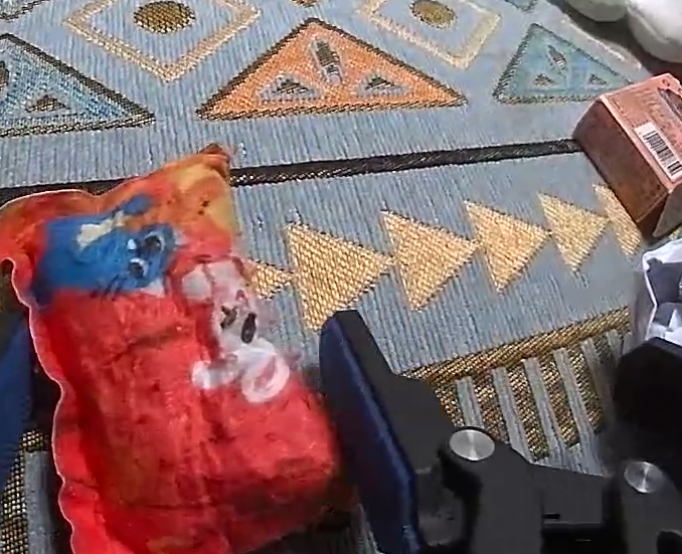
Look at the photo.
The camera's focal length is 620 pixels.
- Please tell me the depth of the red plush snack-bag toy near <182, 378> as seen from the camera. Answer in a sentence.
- The red plush snack-bag toy near <182, 378> lies at roughly 3.8 in from the camera.
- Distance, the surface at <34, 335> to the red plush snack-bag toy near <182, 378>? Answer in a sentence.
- The red plush snack-bag toy near <182, 378> lies at a distance from the surface at <34, 335> of about 1.2 in.
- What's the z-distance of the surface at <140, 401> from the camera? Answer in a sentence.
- The surface at <140, 401> is at a depth of 3.7 in.
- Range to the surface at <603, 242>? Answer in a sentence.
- The distance between the lens and the surface at <603, 242> is 7.1 in.
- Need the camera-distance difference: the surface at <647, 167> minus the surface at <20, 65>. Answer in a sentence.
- The distance from the camera to the surface at <647, 167> exceeds that to the surface at <20, 65> by 1.1 in.
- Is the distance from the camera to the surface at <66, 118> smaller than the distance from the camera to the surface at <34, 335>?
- No.
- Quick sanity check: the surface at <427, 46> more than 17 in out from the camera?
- No.
